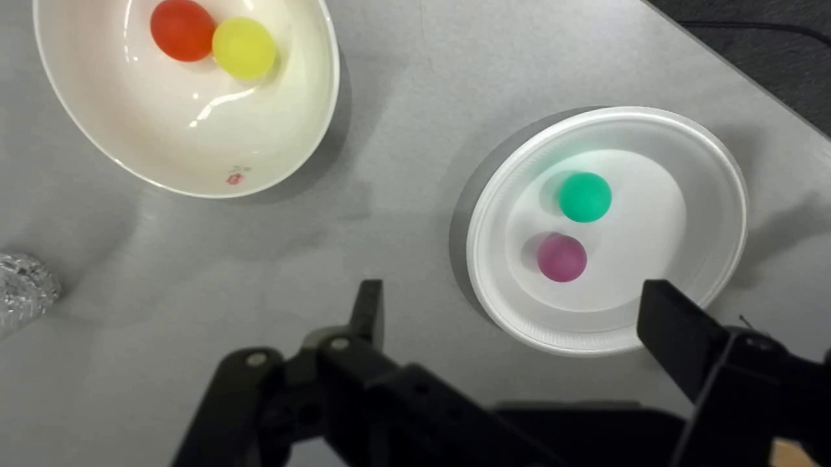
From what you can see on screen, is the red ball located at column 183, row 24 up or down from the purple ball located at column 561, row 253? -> Up.
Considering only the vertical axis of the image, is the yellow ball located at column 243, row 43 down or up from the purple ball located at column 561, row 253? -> Up.
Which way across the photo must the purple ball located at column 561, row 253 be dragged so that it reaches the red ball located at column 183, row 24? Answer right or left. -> Left.
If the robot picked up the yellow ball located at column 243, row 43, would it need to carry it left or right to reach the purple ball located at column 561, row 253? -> Right.
